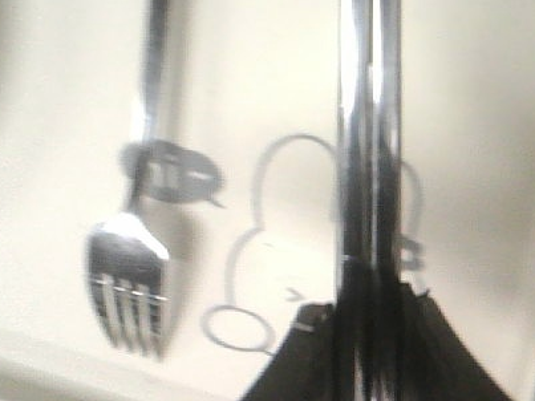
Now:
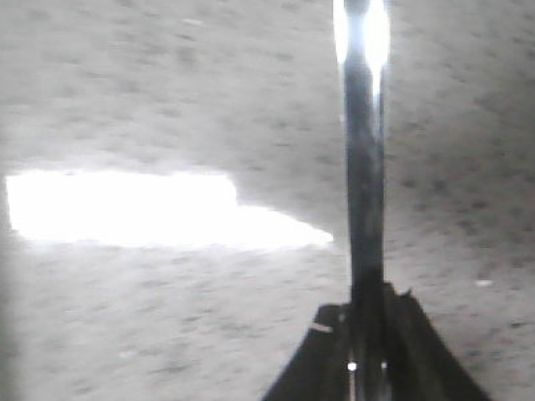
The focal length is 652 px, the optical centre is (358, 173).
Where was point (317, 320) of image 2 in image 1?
on the gripper
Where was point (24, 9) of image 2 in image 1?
out of view
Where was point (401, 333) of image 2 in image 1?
on the gripper
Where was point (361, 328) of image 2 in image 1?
on the gripper
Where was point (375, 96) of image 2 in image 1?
moved
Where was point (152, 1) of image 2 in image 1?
out of view
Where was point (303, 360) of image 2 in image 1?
on the gripper
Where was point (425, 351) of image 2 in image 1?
on the gripper
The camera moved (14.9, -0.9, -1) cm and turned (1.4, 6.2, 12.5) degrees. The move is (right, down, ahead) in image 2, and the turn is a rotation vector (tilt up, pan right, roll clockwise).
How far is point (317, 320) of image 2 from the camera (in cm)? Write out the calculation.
Match in image 1: it moves with the camera, so can't triangulate
Depth: about 10.5 cm
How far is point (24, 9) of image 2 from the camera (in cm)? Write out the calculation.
Match in image 1: out of view, so can't triangulate
Depth: about 18.1 cm
